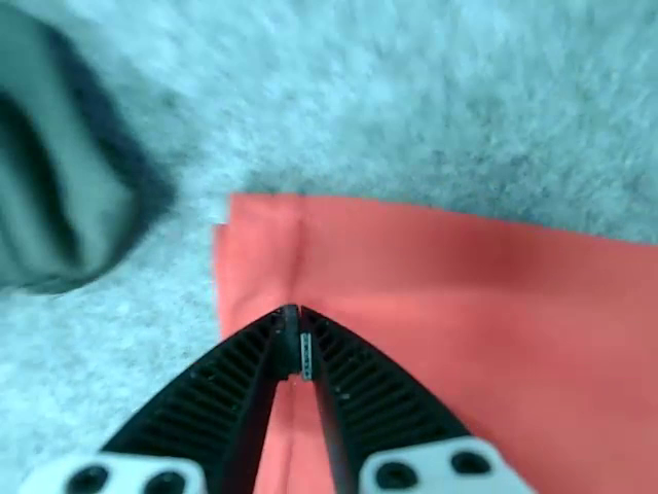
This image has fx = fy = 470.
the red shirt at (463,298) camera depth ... 13.6 cm
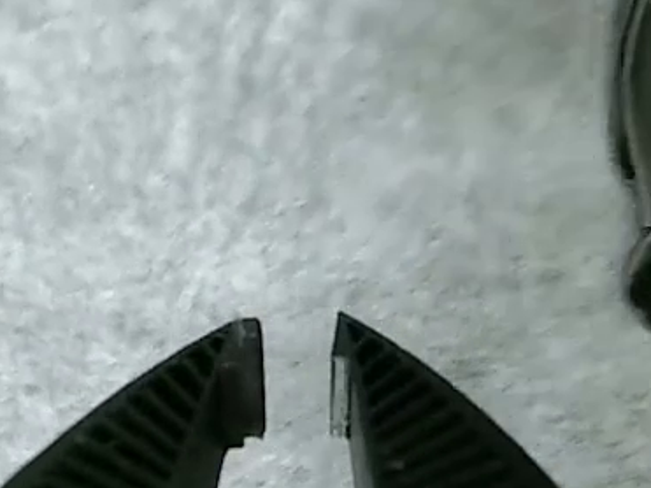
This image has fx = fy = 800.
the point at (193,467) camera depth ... 10.7 cm
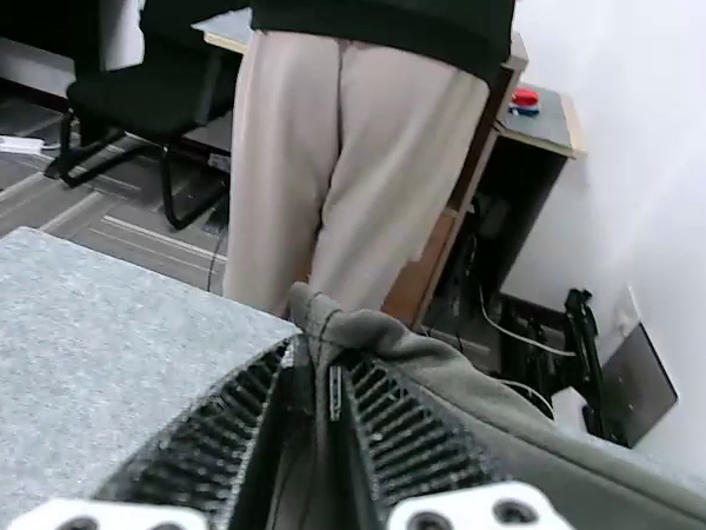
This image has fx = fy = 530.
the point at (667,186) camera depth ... 124.3 cm
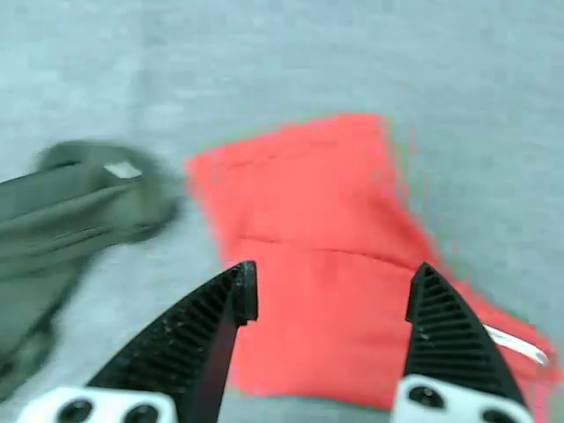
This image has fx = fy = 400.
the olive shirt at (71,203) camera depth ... 27.8 cm
